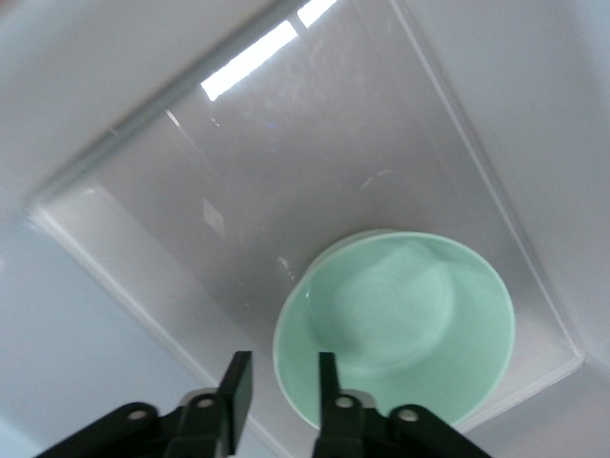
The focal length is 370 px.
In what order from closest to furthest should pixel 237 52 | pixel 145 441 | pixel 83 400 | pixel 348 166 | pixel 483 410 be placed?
pixel 145 441 < pixel 237 52 < pixel 348 166 < pixel 83 400 < pixel 483 410

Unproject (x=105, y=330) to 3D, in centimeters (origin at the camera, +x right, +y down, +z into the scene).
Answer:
(-11.9, 5.7, 21.6)

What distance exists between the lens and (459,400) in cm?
19.8

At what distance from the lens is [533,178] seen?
0.208 m

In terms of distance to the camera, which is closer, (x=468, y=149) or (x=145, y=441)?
(x=145, y=441)

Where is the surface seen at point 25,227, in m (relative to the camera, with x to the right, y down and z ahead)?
(-0.149, -0.003, 0.193)

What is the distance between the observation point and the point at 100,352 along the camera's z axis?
220 mm

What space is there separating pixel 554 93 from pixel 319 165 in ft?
0.427

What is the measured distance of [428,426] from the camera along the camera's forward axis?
0.103 meters

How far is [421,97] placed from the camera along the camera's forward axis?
189 mm

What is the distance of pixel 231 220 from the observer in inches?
7.96

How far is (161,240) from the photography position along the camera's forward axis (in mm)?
203

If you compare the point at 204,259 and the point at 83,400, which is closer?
the point at 204,259

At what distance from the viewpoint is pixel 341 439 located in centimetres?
9.3

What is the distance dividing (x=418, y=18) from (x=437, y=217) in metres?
0.102

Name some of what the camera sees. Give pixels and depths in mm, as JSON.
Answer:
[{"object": "green bowl", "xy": [405, 323], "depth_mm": 230}]

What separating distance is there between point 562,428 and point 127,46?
14.74 inches

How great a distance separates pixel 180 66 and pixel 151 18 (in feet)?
0.077
